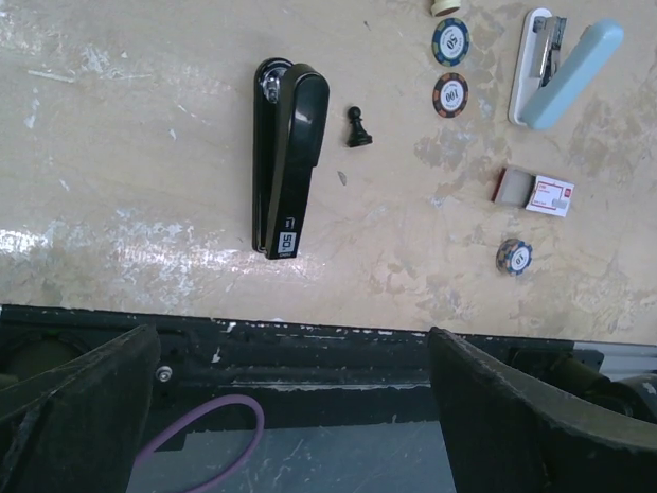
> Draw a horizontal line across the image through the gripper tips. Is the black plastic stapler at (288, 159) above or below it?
above
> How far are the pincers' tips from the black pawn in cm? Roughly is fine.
27
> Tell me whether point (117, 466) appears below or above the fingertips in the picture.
below
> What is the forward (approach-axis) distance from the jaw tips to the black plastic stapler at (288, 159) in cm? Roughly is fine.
18
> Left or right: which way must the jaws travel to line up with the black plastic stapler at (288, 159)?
left
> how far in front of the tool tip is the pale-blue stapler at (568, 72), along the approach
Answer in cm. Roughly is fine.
30
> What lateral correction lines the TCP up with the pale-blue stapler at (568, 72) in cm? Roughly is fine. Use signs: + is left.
-23
